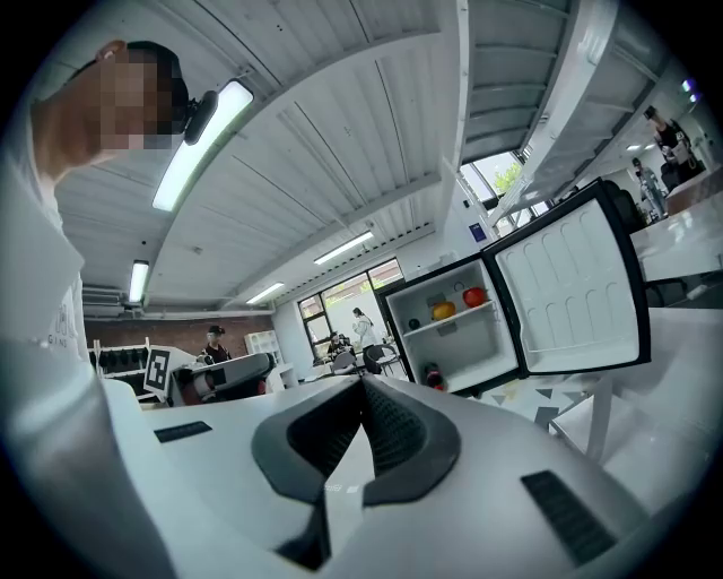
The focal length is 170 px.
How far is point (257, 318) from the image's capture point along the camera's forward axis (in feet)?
15.184

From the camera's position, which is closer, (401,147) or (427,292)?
(427,292)

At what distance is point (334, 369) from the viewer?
2.897 m

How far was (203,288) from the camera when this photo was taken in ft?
9.596

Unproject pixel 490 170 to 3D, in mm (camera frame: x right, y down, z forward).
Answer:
(3518, -3253, 3439)

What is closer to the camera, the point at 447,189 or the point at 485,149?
the point at 485,149

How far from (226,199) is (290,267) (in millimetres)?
2162

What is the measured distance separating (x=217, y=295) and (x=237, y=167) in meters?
3.443

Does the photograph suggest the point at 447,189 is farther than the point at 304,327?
No

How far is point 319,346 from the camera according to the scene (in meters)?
4.358

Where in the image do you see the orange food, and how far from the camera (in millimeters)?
(442, 308), 596 millimeters

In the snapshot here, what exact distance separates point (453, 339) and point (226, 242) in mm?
2985

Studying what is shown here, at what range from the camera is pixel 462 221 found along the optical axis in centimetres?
378.7

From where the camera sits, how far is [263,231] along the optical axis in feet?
7.501

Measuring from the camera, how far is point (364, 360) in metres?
2.956

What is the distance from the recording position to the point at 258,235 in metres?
2.325

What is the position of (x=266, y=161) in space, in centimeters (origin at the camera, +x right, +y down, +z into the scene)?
(-95.2, -127.1, 132.7)

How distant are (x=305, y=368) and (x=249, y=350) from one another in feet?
5.400
